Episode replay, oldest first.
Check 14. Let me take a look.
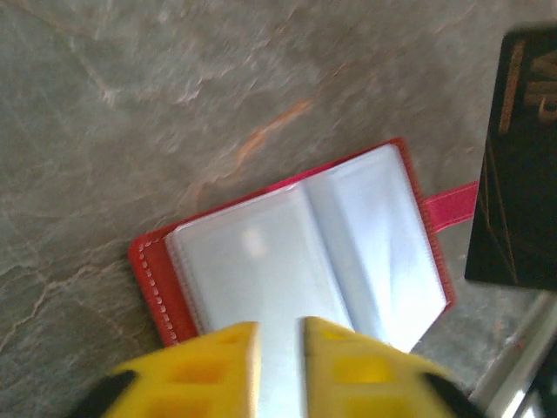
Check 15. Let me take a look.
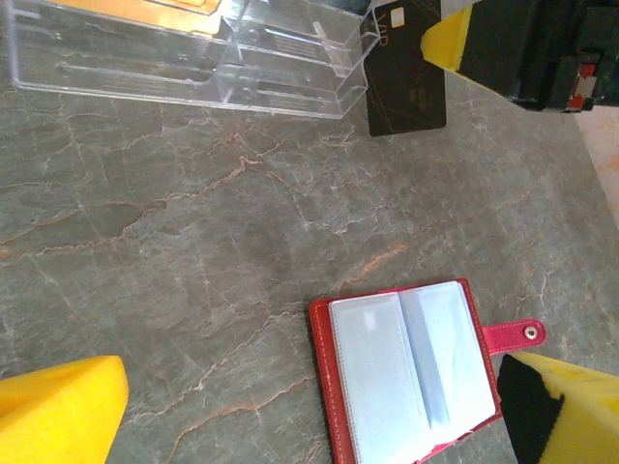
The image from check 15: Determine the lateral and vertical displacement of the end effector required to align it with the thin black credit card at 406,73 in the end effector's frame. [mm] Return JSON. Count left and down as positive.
{"left_mm": -64, "down_mm": -58}
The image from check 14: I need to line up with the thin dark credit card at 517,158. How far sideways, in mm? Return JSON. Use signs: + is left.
{"left_mm": -75}
